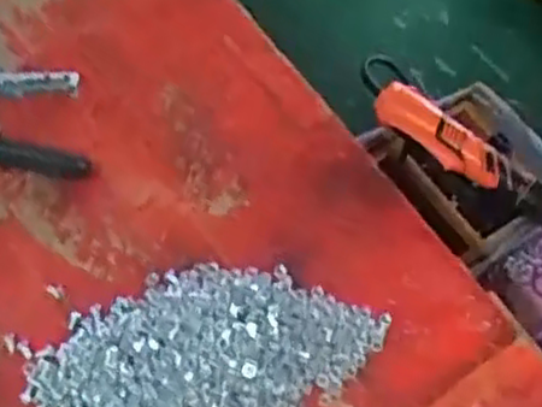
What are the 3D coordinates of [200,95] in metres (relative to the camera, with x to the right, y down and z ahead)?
(-0.050, -0.077, 0.645)

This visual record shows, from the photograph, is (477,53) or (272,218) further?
(477,53)

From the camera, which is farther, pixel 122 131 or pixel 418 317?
pixel 122 131

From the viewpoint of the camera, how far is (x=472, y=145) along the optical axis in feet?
2.975

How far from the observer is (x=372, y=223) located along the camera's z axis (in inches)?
23.13

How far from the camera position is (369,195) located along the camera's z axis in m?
0.600

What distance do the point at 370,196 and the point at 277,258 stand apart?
0.262 ft

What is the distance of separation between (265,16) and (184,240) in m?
1.259

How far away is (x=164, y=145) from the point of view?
0.621 m

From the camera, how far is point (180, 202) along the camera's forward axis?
23.52 inches

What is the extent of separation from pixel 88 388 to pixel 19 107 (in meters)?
0.223

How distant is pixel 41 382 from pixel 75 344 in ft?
0.094

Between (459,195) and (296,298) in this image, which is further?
(459,195)

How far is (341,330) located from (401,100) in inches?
16.99

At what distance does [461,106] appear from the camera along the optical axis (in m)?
0.972

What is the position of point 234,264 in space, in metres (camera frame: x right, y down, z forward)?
(-0.023, 0.039, 0.572)

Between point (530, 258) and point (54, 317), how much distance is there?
571 millimetres

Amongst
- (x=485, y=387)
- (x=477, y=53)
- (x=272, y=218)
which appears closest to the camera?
(x=485, y=387)

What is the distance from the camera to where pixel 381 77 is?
992 millimetres

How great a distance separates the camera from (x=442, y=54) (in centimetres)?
178.2

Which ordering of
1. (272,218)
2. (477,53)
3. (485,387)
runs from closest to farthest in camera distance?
(485,387)
(272,218)
(477,53)

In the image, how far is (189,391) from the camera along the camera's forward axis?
51.4cm

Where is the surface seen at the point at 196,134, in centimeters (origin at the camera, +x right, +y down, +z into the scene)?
(-5.2, -4.8, 63.0)
